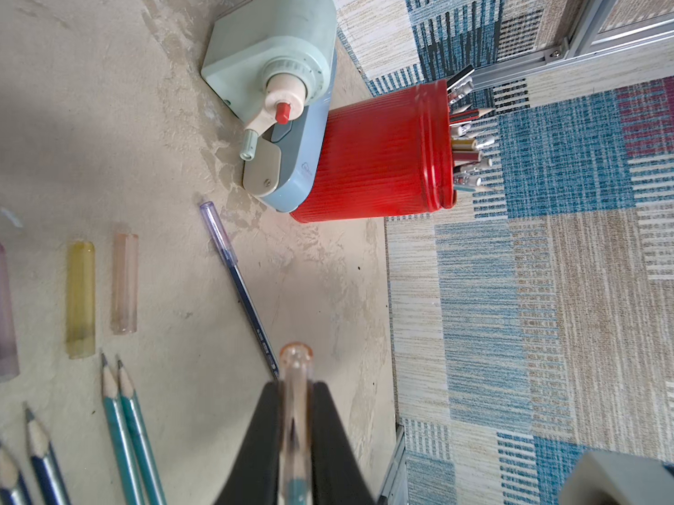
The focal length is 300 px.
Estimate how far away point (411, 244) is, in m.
0.726
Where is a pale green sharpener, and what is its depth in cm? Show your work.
Location: (274, 37)
Endpoints: (222, 99), (332, 1)
Apparent size = √((332 − 222)² + (99 − 1)²) = 147 px
True size ≈ 9.7 cm
Distance = focal length × true size ÷ apparent size = 300 × 9.7 ÷ 147 = 19.8 cm
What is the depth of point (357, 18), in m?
0.524
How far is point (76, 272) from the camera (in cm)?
13.6
